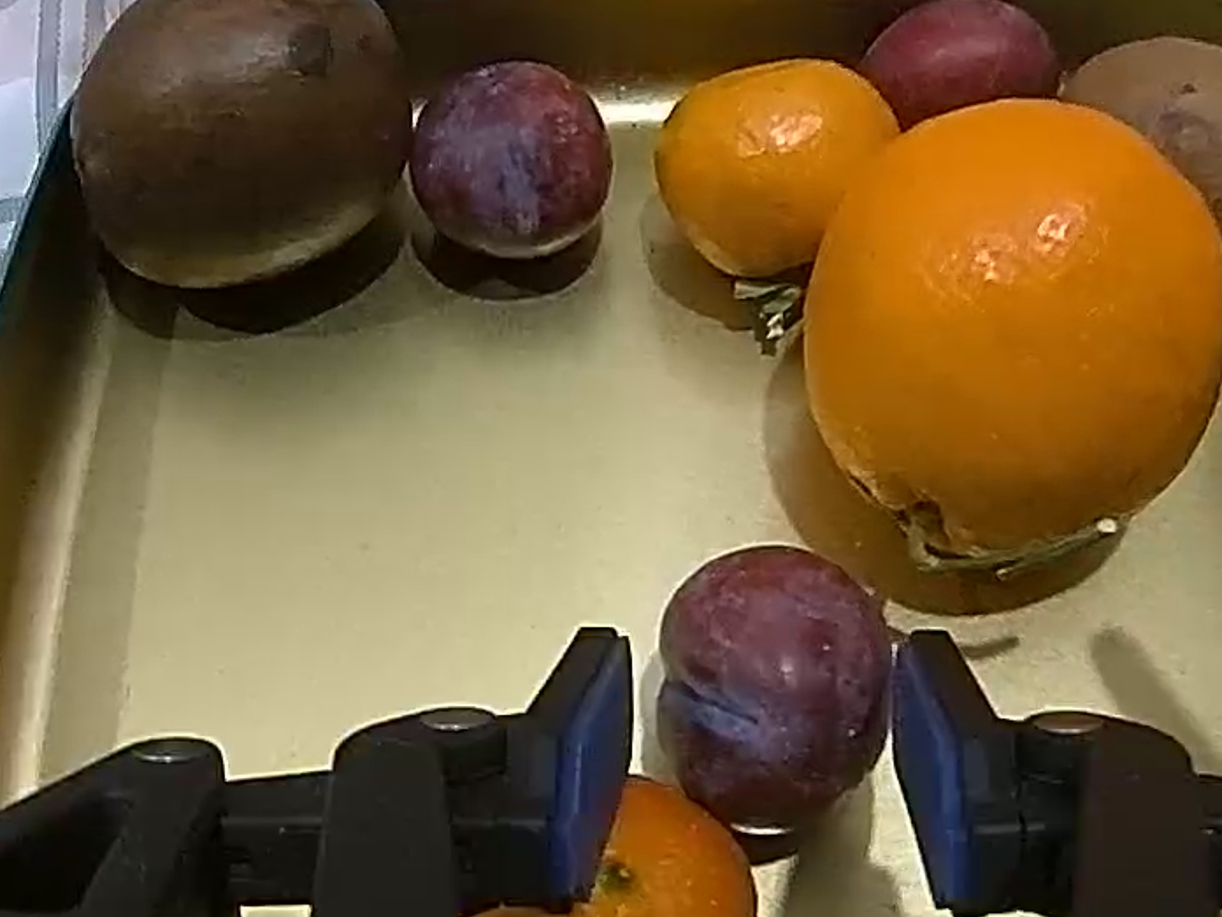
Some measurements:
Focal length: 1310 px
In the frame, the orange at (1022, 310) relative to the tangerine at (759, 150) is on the right.
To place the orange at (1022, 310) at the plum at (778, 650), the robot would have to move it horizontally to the left in the image.
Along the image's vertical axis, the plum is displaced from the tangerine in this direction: down.
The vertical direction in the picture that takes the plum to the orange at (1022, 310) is up.
